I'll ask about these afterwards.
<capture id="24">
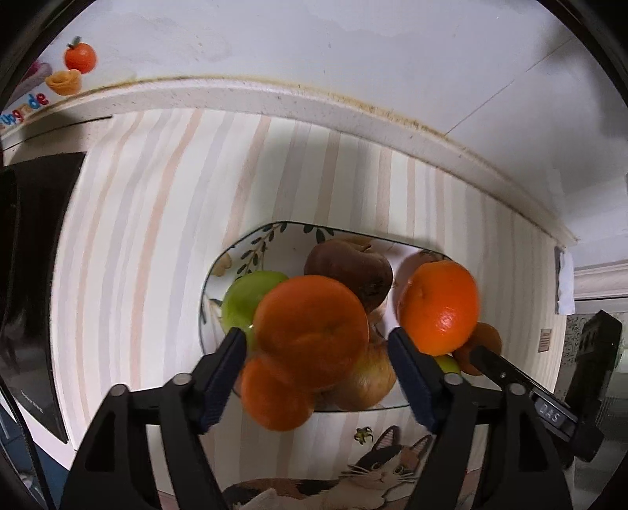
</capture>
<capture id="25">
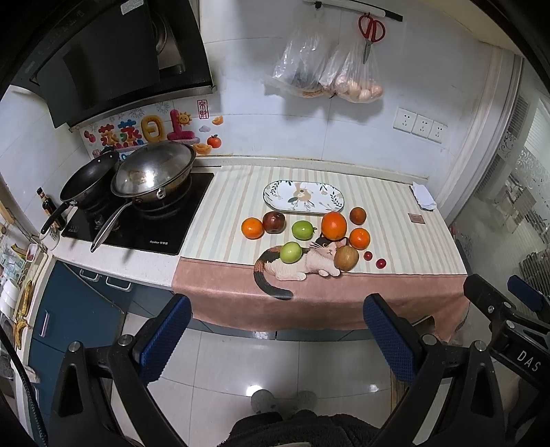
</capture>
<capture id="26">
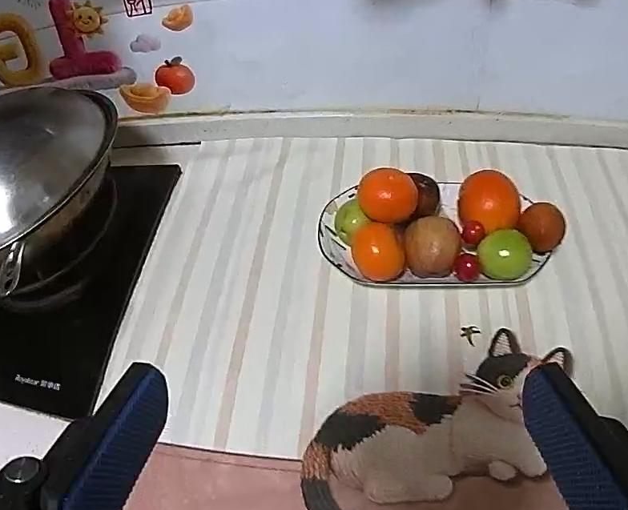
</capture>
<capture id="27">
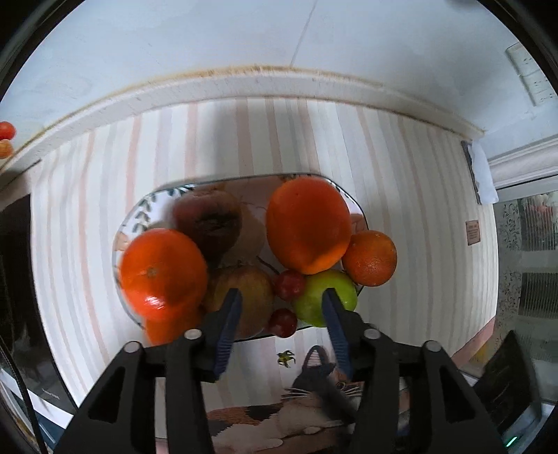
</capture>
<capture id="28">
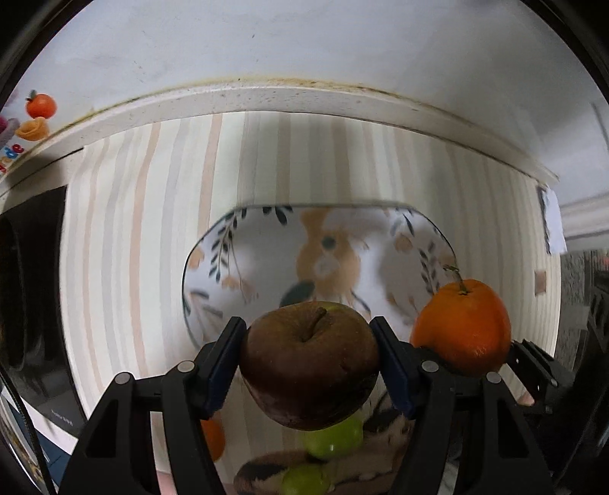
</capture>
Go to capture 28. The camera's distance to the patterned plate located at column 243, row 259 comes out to 221 mm.
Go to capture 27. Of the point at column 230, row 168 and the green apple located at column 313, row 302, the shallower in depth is the green apple located at column 313, row 302.
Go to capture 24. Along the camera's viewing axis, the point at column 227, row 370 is 85 mm out.
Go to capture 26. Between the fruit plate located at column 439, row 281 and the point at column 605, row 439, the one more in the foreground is the point at column 605, row 439.
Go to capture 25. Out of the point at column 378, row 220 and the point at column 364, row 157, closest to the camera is the point at column 378, row 220.
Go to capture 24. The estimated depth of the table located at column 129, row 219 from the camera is 183 mm.
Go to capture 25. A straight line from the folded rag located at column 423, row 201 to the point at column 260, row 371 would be 1177 mm long.
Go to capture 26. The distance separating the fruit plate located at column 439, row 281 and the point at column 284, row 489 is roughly 278 mm.
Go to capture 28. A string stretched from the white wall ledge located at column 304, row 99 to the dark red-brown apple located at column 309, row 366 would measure 271 mm.
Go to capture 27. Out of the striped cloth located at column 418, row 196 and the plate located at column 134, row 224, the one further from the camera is the striped cloth.
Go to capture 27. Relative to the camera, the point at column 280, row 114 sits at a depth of 242 mm.
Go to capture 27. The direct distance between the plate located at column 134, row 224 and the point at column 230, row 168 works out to 120 mm.
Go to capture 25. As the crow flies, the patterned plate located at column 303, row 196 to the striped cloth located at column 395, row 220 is 349 mm.
